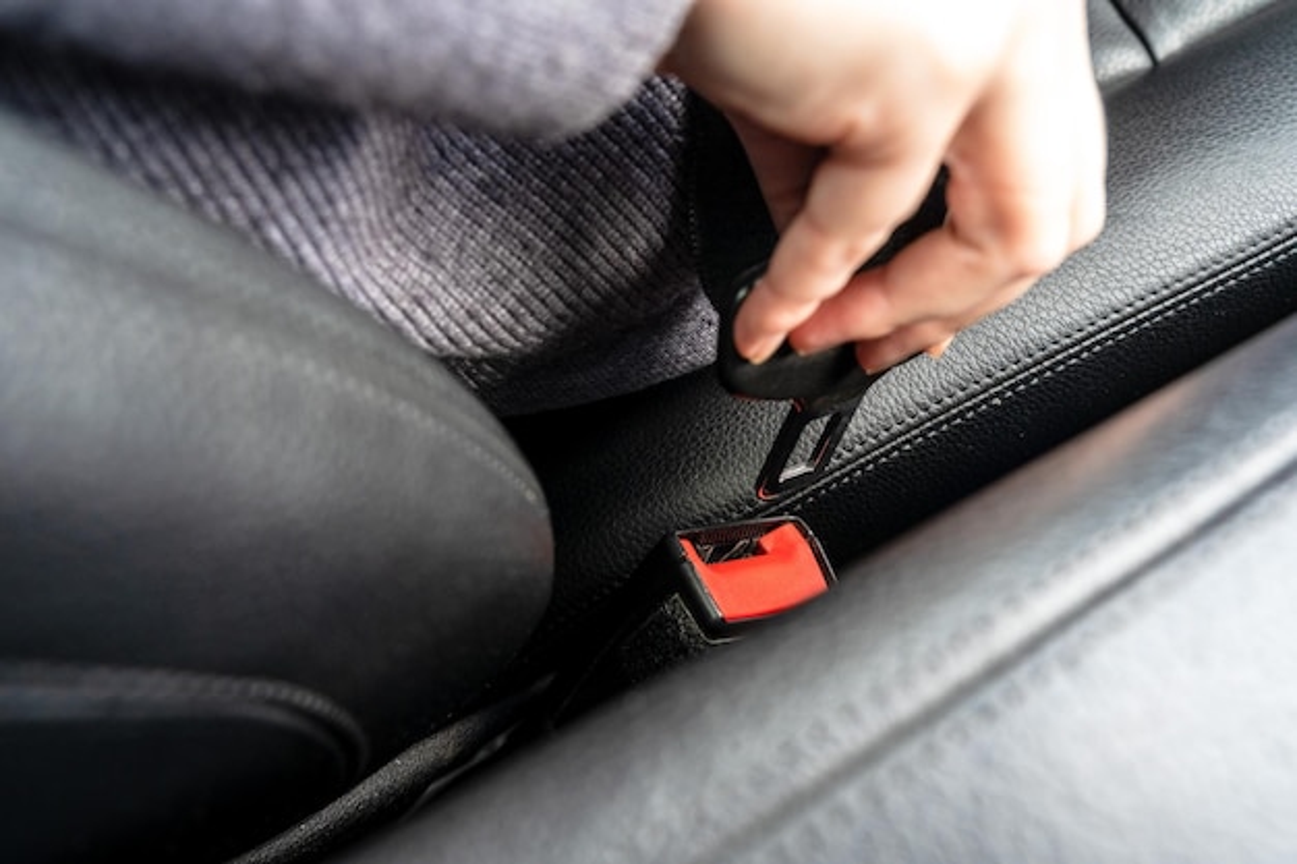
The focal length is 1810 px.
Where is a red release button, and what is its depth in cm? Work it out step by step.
Pixel: (763, 577)
Edge pixels: (703, 585), (821, 568)
Span in pixels = sqrt((821 - 703)^2 + (585 - 568)^2) = 119 px
Real span: about 3.3 cm
Depth = focal length * real span / span in pixels = 1810 * 3.3 / 119 = 50.2 cm
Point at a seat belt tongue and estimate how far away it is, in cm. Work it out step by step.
Pixel: (800, 386)
Edge pixels: (740, 274), (823, 471)
Span in pixels = sqrt((823 - 740)^2 + (471 - 274)^2) = 214 px
Real span: about 5.5 cm
Depth = focal length * real span / span in pixels = 1810 * 5.5 / 214 = 46.5 cm
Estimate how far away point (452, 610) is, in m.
0.405
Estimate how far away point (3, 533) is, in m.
0.333
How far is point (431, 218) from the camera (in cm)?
43.0
